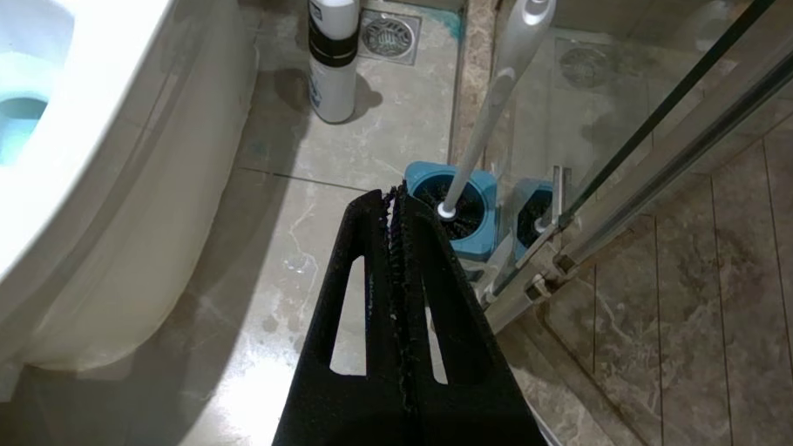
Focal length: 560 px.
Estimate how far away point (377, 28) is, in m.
0.918
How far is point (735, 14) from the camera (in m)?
0.235
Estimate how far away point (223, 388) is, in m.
0.691
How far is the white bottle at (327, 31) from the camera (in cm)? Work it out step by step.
Real size ≈ 6.1 cm
Endpoints: (309, 30), (359, 35)
Size in pixels = √((359 - 309)² + (35 - 30)²) = 50 px
Depth = focal length × real size / size in pixels = 560 × 6.1 / 50 = 68.3 cm
